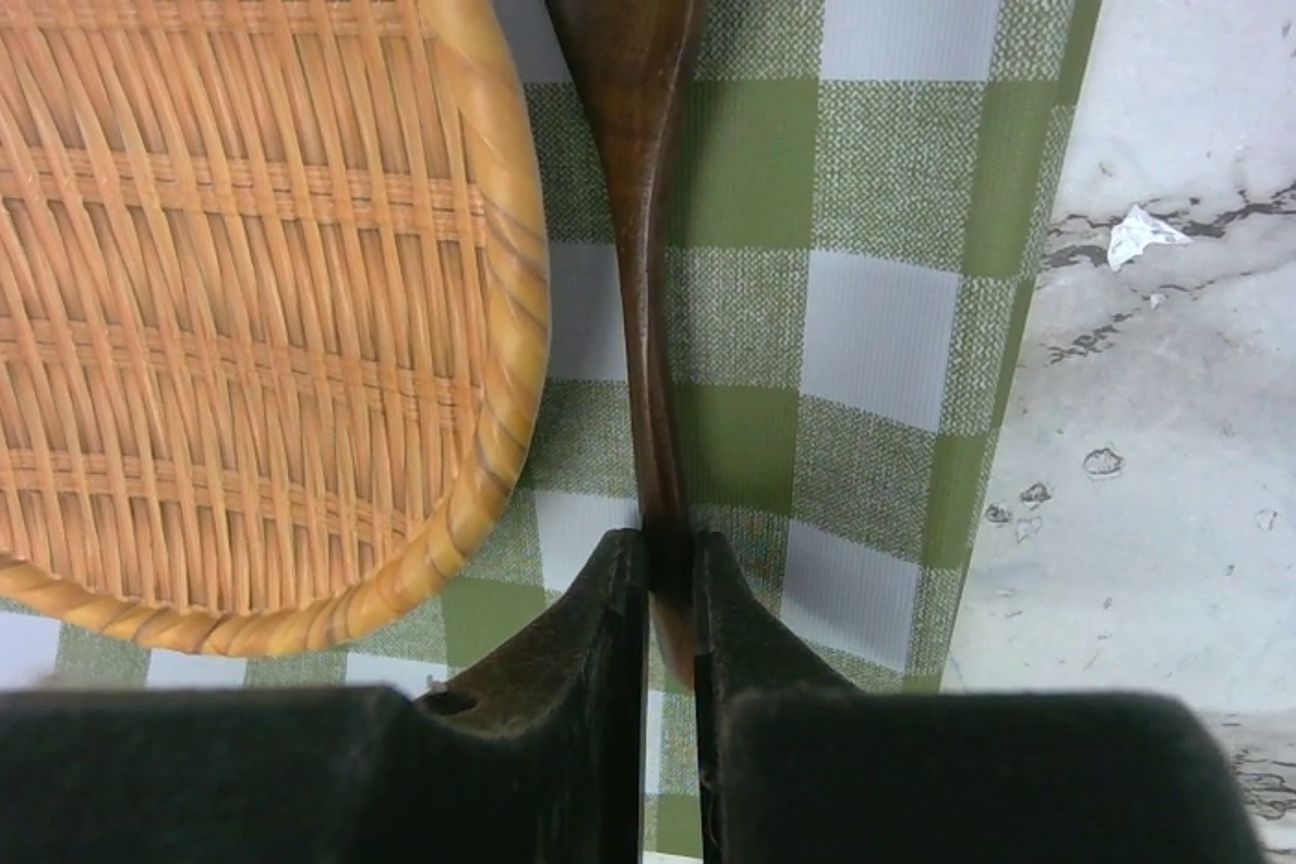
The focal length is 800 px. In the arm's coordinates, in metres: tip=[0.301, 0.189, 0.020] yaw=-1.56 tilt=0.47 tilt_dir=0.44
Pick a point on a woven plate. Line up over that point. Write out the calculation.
Woven plate: pixel (233, 312)
Spot straight below the gripper: (675, 544)
Offset right in the image ~ -0.076 m
Offset up in the image ~ 0.045 m
Image right, in the arm's axes = (cos(yaw), sin(yaw)) = (cos(-1.56), sin(-1.56)) = (0.011, -1.000)
Image up, in the arm's axes = (-sin(yaw), cos(yaw)) = (1.000, 0.011)
Move = offset right * image right + offset up * image up = -0.076 * (0.011, -1.000) + 0.045 * (1.000, 0.011) = (0.044, 0.076) m
Target = tip + move = (0.301, 0.189) + (0.044, 0.076) = (0.345, 0.265) m
Length of the move = sqrt(0.044**2 + 0.076**2) = 0.088 m
Already lined up (within 0.02 m)? 0.088 >= 0.02, so no
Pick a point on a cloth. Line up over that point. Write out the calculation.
Cloth: pixel (879, 119)
Spot straight below the gripper: (675, 544)
Offset right in the image ~ 0.032 m
Offset up in the image ~ 0.075 m
Image right, in the arm's axes = (cos(yaw), sin(yaw)) = (cos(-1.56), sin(-1.56)) = (0.011, -1.000)
Image up, in the arm's axes = (-sin(yaw), cos(yaw)) = (1.000, 0.011)
Move = offset right * image right + offset up * image up = 0.032 * (0.011, -1.000) + 0.075 * (1.000, 0.011) = (0.075, -0.031) m
Target = tip + move = (0.301, 0.189) + (0.075, -0.031) = (0.376, 0.158) m
Length of the move = sqrt(0.075**2 + (-0.031)**2) = 0.081 m
Already lined up (within 0.02 m)? 0.081 >= 0.02, so no
